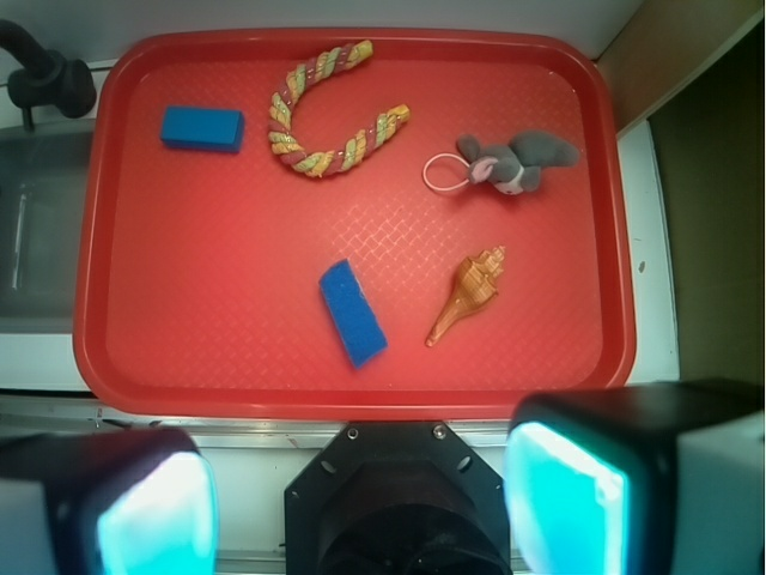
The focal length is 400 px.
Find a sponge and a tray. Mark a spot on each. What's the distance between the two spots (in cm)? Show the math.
Sponge: at (353, 313), depth ≈ 27.2 cm
Tray: at (229, 347), depth ≈ 28.5 cm
Offset in the image plane ≈ 9.4 cm
Depth offset = 28.5 - 27.2 = 1.3 cm
Straight-line distance = √(offset in the image plane² + depth offset²) = √(9.4² + 1.3²) = 9.5 cm
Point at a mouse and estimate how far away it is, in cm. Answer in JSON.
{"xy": [511, 163], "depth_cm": 26.1}
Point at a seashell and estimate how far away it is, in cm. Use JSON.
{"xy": [470, 295], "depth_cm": 27.5}
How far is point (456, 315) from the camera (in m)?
0.282
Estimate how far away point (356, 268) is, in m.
0.291
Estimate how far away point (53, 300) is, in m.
0.295
